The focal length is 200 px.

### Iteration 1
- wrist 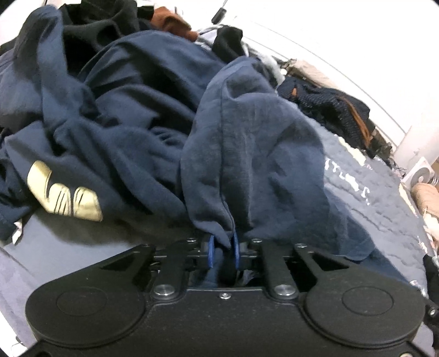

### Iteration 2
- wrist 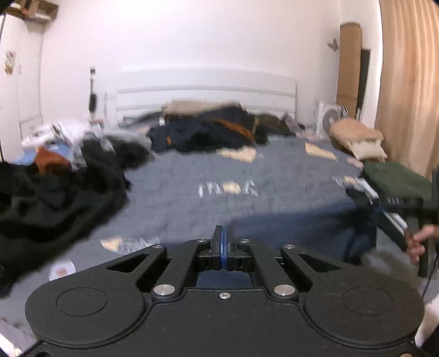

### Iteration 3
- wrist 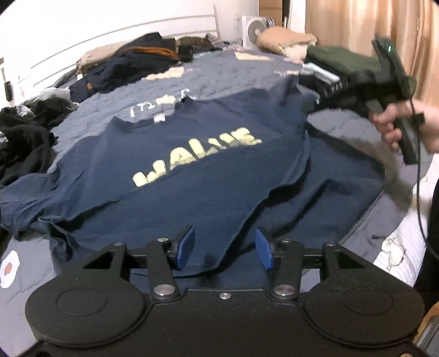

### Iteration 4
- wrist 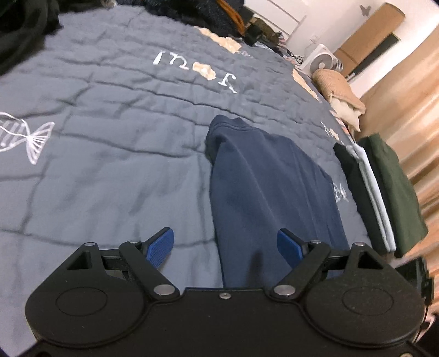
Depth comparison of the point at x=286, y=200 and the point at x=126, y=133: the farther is the point at x=286, y=200.
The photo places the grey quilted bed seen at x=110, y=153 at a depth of 184 mm.
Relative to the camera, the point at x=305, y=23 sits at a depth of 1352 mm.
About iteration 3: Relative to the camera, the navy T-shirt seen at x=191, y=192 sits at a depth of 260 mm.
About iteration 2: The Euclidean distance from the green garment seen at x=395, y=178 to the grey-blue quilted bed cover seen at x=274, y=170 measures 491 mm.
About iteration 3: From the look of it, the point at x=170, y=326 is 44 mm from the camera.
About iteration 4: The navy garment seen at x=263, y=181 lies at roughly 234 mm from the camera.
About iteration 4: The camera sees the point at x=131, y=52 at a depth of 291 mm.
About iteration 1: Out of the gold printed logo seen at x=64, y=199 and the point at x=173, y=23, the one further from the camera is the point at x=173, y=23.
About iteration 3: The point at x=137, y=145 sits 357 mm from the camera.
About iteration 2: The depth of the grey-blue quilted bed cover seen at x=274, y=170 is 838 mm.
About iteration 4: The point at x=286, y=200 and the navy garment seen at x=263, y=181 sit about 39 mm from each other.
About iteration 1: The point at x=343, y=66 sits 1308 mm from the camera.
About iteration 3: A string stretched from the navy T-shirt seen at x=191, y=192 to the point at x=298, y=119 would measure 285 mm.
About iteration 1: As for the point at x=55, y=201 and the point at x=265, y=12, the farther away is the point at x=265, y=12.
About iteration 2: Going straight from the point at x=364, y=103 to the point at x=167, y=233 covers 2094 mm.
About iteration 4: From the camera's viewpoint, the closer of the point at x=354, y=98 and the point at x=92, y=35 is the point at x=92, y=35.
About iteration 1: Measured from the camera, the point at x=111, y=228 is 156 mm away.
